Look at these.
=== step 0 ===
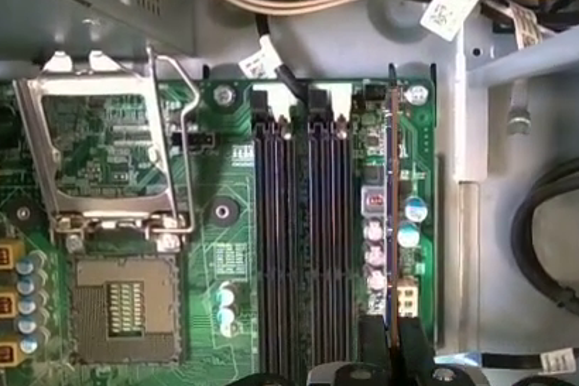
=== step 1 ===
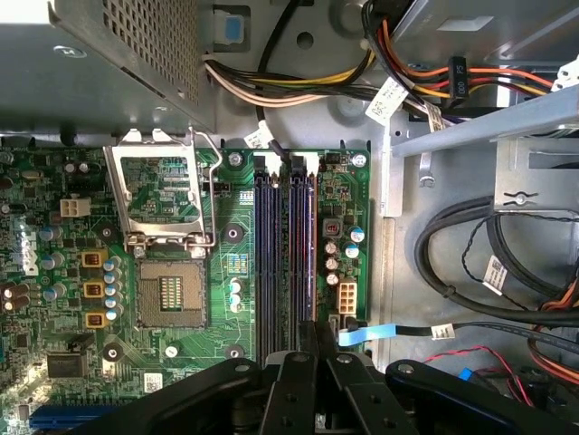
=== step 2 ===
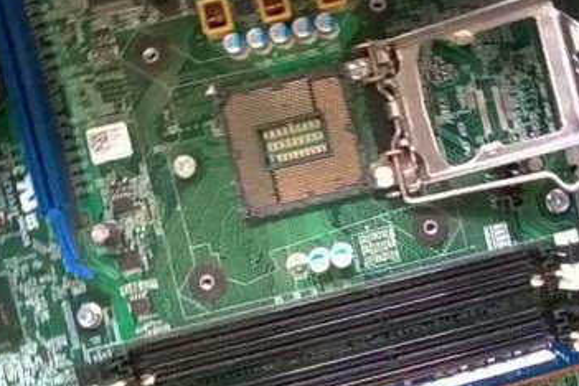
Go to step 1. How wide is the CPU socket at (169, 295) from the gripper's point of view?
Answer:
A gripper closing on the CPU socket at (169, 295) needs an opening of about 41 mm.
